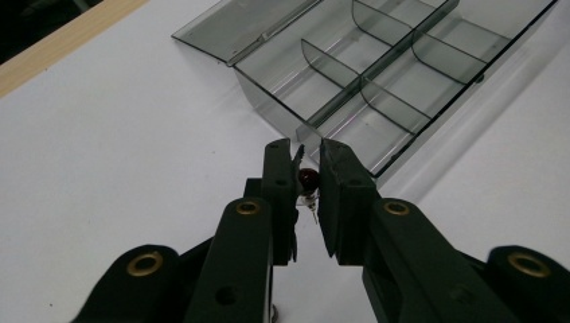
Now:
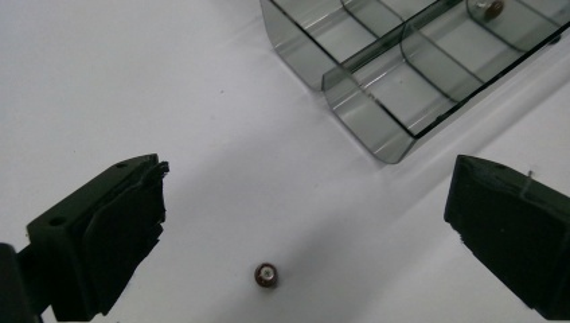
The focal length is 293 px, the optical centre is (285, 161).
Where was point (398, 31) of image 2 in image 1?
[356, 83]
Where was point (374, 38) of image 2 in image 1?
[339, 89]
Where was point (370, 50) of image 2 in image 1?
[335, 101]
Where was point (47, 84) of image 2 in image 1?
[61, 164]
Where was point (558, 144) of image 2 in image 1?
[510, 161]
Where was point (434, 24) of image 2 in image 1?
[389, 70]
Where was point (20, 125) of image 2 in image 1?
[39, 204]
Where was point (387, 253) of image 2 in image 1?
hidden
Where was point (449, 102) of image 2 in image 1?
[411, 136]
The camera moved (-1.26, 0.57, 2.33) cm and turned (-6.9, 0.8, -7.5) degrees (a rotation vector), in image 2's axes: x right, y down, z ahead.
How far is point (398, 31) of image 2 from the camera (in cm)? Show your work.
In image 1: (356, 83)
Lens distortion: small
With the camera's turn undone = (356, 83) rotated by (6.9, -0.8, 7.5) degrees = (367, 54)
Shift in x = 367 − 398 = -31 px
Pixels from centre = 367 − 285 = 82 px
Depth = (focal length × move right − pixels from centre × move ahead) ÷ shift = (293 × (-1.26) − 82 × 2.33) ÷ (-31) = (-369.18 − 191.06) ÷ (-31) = -560.24 ÷ (-31) = 18.1 cm
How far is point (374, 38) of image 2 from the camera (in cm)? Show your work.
In image 1: (339, 89)
Lens distortion: small
With the camera's turn undone = (339, 89) rotated by (6.9, -0.8, 7.5) degrees = (348, 58)
Shift in x = 348 − 374 = -26 px
Pixels from centre = 348 − 285 = 63 px
Depth = (focal length × move right − pixels from centre × move ahead) ÷ shift = (293 × (-1.26) − 63 × 2.33) ÷ (-26) = (-369.18 − 146.79) ÷ (-26) = -515.97 ÷ (-26) = 19.8 cm
